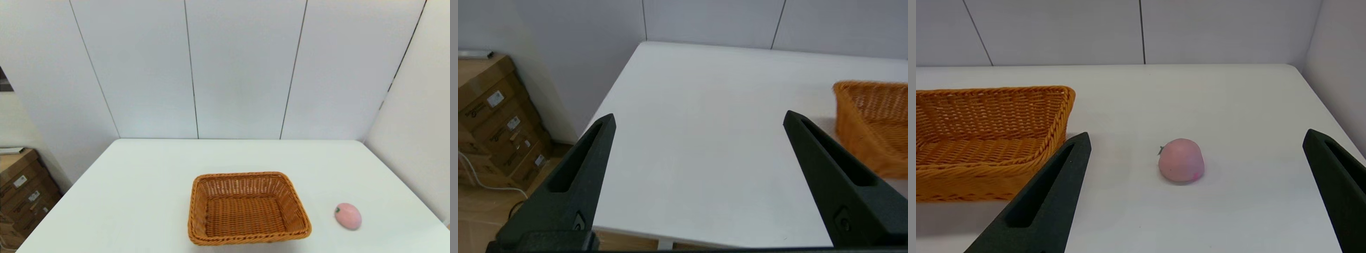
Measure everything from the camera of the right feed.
Prompt: What would you say the width of the peach at column 1181, row 160 is?
Response: 0.058 m.

Prompt: Camera-to-peach at column 1181, row 160 range?
Response: 0.345 m.

